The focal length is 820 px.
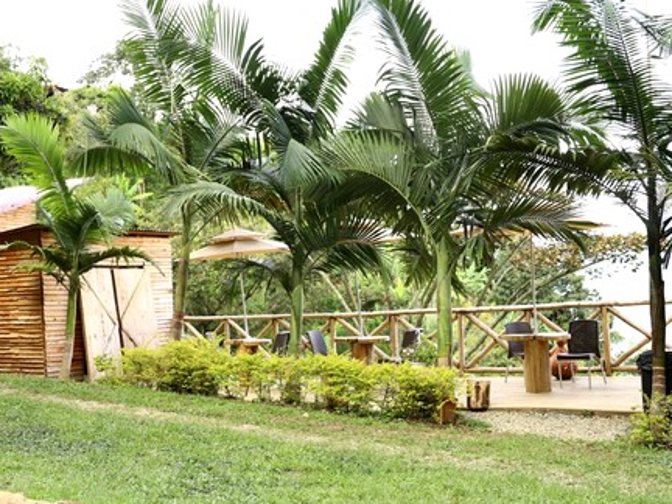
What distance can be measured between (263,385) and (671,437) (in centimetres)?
492

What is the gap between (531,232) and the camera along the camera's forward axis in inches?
415

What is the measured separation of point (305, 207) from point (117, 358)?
468 cm

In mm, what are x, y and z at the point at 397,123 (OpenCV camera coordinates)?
(791, -1675, 10668)

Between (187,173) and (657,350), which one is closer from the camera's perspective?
(657,350)

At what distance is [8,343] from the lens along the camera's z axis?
13.9 m

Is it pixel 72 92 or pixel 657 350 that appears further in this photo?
pixel 72 92

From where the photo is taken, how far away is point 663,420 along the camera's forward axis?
7717 mm

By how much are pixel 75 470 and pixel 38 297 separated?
27.9 feet

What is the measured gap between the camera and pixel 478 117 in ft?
32.6

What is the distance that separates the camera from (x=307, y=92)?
37.6 feet

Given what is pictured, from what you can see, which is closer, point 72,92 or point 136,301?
point 136,301

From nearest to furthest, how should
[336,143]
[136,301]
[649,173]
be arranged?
[649,173] < [336,143] < [136,301]

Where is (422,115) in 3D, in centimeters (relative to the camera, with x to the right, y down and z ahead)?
(109, -174, 1045)

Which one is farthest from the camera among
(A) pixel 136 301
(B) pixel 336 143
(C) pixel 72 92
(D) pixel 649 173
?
(C) pixel 72 92

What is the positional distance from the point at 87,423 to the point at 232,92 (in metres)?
5.42

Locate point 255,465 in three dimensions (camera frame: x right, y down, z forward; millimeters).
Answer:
(-616, 1629, 6230)

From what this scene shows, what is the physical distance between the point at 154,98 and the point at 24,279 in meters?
4.13

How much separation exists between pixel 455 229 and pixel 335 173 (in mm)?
1740

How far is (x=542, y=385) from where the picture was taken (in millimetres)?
11092

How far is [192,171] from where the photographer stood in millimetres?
11498

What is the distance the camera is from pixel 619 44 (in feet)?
26.0

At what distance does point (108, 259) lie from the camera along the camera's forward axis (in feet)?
43.6
